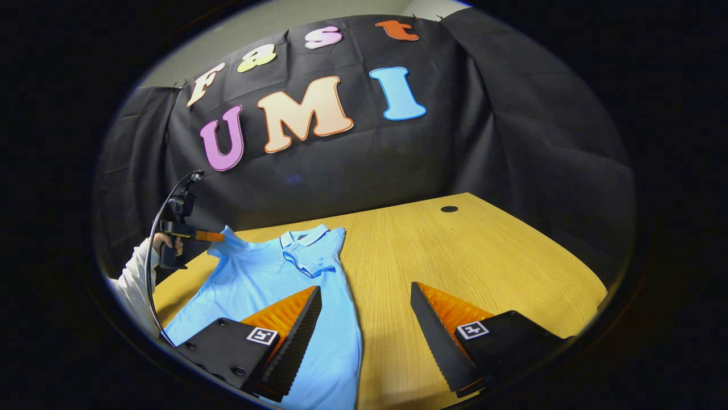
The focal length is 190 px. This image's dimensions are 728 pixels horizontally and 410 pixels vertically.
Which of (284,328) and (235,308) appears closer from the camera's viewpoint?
(284,328)

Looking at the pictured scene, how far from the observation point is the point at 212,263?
40.7 cm

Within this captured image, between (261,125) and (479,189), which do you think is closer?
(261,125)

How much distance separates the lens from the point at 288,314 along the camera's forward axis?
91mm

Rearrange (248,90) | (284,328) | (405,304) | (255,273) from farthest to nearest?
1. (248,90)
2. (255,273)
3. (405,304)
4. (284,328)

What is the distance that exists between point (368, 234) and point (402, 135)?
1.371 ft

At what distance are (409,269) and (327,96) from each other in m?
0.702

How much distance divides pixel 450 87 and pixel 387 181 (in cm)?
54.7

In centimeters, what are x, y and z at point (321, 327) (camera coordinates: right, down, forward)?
(-5.8, 18.0, 19.5)

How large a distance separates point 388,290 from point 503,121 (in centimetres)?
82.8

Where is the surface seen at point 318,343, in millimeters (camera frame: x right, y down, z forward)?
(-57, 190, 167)

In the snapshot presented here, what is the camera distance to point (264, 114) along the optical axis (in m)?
0.564

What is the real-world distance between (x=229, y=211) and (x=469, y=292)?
37.01 inches

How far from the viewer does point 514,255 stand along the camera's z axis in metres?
0.231

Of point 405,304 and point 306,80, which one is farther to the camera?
point 306,80

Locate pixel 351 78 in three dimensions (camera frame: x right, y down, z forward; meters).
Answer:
(-0.048, -0.590, 0.538)

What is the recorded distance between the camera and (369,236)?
1.514 ft

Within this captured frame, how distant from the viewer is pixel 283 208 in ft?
2.316

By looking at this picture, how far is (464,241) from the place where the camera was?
0.333 meters

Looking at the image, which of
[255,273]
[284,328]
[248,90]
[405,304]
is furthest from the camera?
[248,90]

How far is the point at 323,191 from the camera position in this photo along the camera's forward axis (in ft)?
2.232

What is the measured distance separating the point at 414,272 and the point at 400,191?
0.441 m

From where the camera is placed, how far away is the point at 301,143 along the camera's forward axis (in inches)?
24.16
